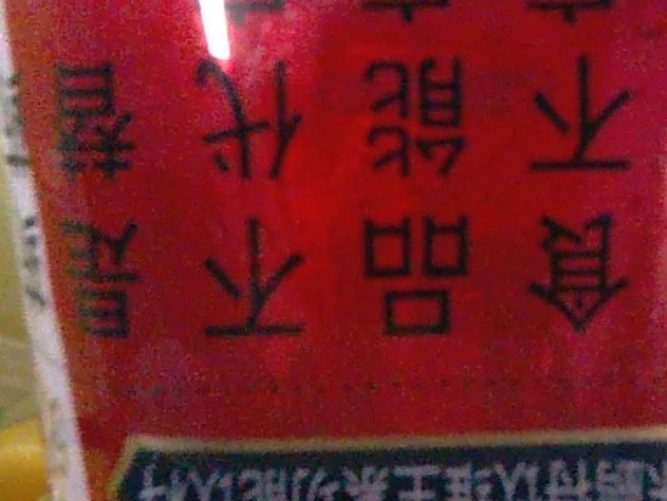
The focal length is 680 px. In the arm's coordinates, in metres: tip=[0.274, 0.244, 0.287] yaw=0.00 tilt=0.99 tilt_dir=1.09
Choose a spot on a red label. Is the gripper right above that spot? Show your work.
Red label: pixel (426, 155)
Spot straight below the gripper: (434, 421)
Offset right in the picture ≈ -0.029 m
Offset up in the picture ≈ 0.018 m
Picture right, in the arm's axes = (cos(yaw), sin(yaw)) = (cos(0.00), sin(0.00)) = (1.000, 0.000)
Picture up, in the arm's axes = (-sin(yaw), cos(yaw)) = (0.000, 1.000)
Move = offset right × picture right + offset up × picture up = -0.029 × (1.000, 0.000) + 0.018 × (0.000, 1.000) = (-0.029, 0.018) m
Goal = tip + move = (0.274, 0.244) + (-0.029, 0.018) = (0.245, 0.262) m
Distance to move = √((-0.029)² + 0.018²) = 0.034 m
Lined up (within 0.02 m)? 0.034 ≥ 0.02, so no
